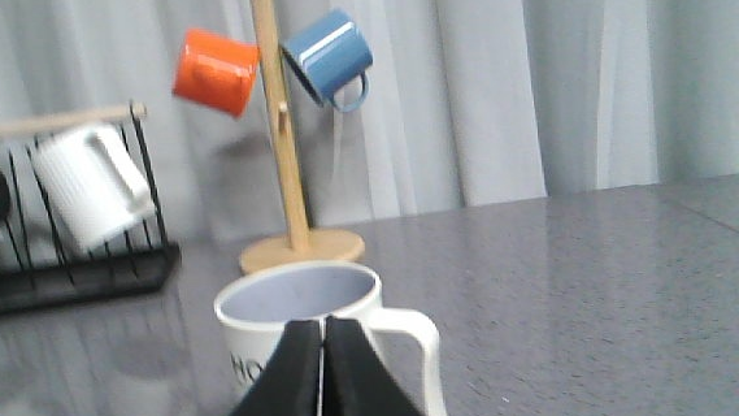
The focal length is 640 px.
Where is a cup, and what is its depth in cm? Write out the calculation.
Location: (217, 64)
Opposite edges: (180, 61), (253, 83)
Span in pixels = √((253 − 180)² + (83 − 61)²) = 76 px
Actual span ≈ 7.0 cm
Depth = focal length × actual span / span in pixels = 640 × 7.0 / 76 = 58.9 cm
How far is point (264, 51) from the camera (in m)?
0.618
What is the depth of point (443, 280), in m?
0.565
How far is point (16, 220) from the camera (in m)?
0.758
